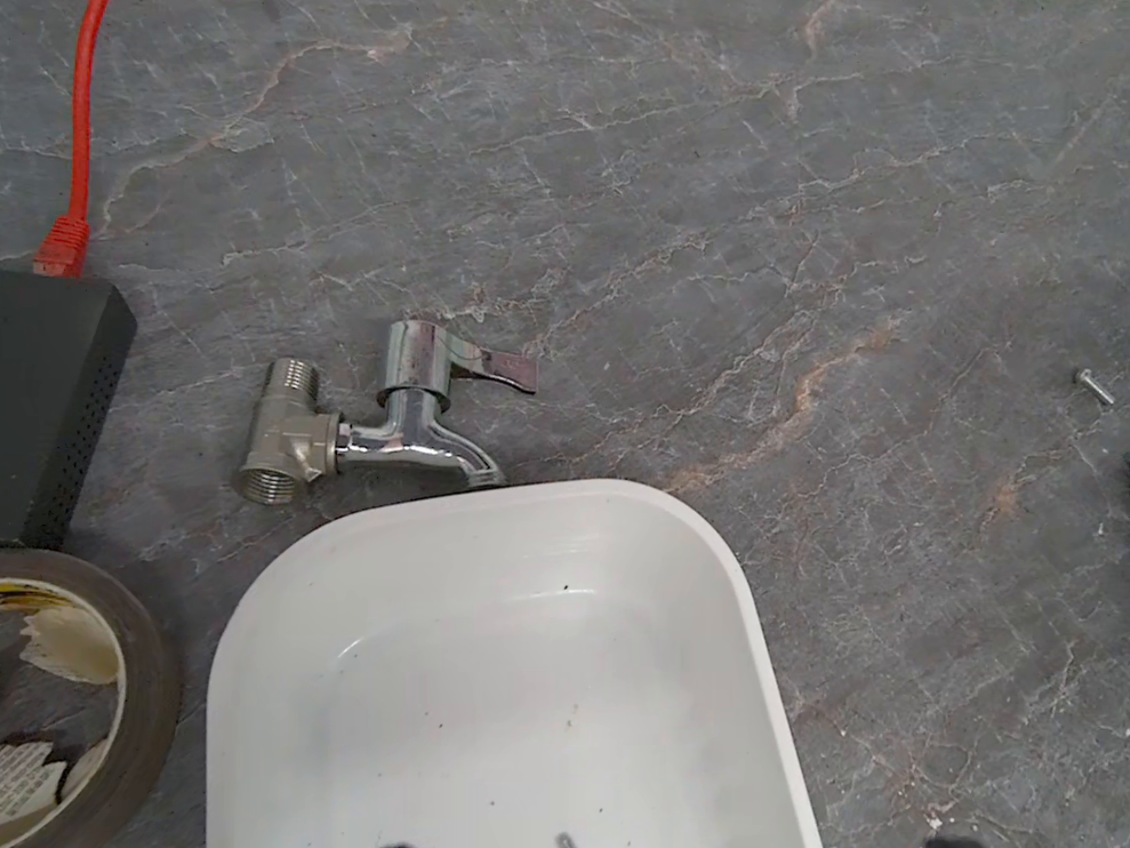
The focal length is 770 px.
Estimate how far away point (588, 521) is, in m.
0.272
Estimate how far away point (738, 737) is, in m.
0.261
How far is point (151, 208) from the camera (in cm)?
34.1
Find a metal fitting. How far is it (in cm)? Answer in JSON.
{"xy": [289, 434], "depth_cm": 28.8}
